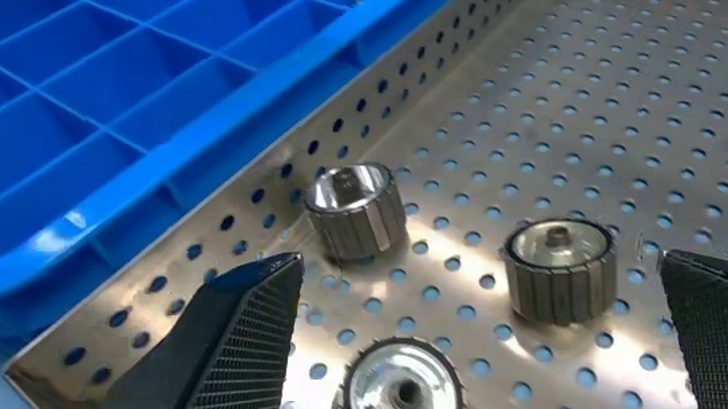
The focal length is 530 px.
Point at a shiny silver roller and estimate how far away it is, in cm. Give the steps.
Position in the image: (560, 261)
Edge pixels: (509, 281), (614, 261)
Span in pixels = sqrt((614 - 509)^2 + (281 - 261)^2) = 107 px
Actual span ≈ 3.7 cm
Distance = focal length * actual span / span in pixels = 530 * 3.7 / 107 = 18.3 cm
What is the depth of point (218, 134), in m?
0.187
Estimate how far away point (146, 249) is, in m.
0.177
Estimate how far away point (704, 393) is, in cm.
8.7
